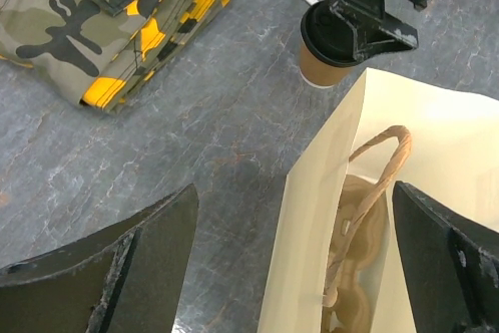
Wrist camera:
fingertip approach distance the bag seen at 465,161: 0.090 m.
